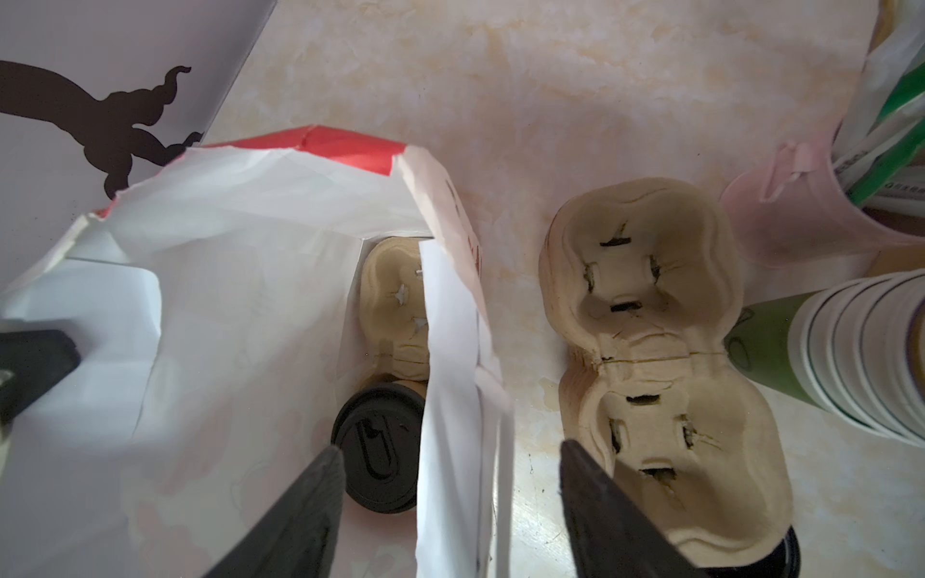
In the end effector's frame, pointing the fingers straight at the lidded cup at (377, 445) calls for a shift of 5.6 centimetres left and 12.5 centimetres down.
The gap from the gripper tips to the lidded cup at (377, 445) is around 17.0 centimetres.
